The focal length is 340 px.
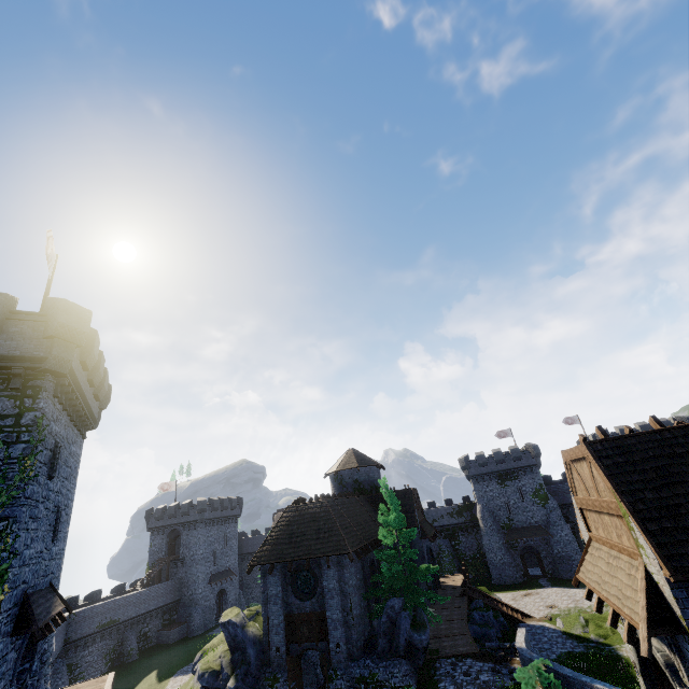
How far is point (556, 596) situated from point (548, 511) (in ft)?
42.4

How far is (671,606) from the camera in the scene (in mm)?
8008

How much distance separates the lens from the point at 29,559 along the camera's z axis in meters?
13.7

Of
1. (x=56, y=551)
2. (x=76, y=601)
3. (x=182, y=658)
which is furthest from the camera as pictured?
(x=76, y=601)

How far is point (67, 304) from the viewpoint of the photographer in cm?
1534

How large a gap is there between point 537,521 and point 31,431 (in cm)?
5779

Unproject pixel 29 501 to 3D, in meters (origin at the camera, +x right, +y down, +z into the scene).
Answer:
(-12.08, 6.01, 13.22)

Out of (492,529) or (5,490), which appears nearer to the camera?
(5,490)

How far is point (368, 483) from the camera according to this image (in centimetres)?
3472

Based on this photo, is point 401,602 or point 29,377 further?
point 401,602

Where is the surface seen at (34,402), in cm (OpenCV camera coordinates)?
(-1263, 235, 1405)

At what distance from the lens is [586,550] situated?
1266cm

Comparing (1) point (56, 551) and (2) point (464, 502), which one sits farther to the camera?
(2) point (464, 502)

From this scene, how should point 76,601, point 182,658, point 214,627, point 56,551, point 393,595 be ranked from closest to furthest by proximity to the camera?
point 56,551
point 393,595
point 182,658
point 76,601
point 214,627

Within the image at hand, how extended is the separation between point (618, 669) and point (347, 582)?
15.8 metres

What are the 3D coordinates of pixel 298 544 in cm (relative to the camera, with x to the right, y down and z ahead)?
(-298, 1299, 2241)

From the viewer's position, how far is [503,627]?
2569 cm

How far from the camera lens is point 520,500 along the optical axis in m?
50.8

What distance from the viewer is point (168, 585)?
48969 millimetres

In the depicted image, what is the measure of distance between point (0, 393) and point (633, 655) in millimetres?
24256

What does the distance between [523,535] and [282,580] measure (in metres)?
41.2

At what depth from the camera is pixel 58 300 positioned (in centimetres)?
1533

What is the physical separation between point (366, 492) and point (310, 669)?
1455 cm
